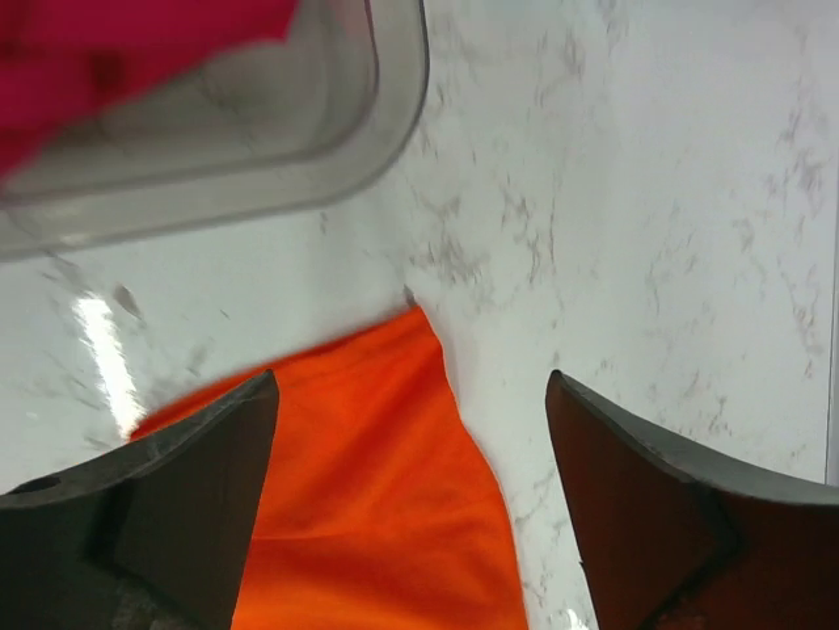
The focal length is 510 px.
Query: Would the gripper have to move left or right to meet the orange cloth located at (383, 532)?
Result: For the orange cloth, it's left.
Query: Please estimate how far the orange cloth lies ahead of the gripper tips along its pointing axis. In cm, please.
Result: Around 0.9 cm to go.
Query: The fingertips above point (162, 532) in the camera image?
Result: Yes.
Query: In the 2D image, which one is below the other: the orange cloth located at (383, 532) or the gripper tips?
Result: The orange cloth located at (383, 532) appears below the gripper tips in the 2D image.
